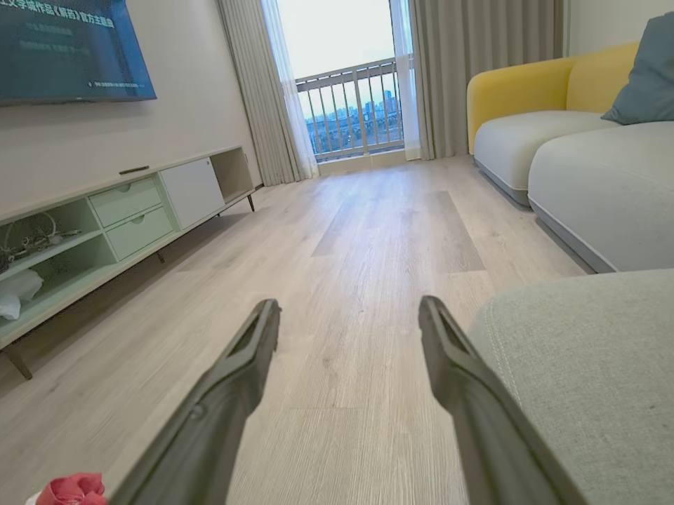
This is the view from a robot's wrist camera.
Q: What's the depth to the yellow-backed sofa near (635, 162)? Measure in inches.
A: Approx. 31 in
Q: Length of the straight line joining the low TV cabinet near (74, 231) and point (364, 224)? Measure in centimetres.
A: Approx. 131 cm
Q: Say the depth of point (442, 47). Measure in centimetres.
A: Approx. 296 cm
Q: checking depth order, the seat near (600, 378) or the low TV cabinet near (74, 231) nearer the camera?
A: The seat
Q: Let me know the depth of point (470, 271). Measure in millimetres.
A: Approx. 1177 mm
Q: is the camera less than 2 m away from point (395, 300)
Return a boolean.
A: True
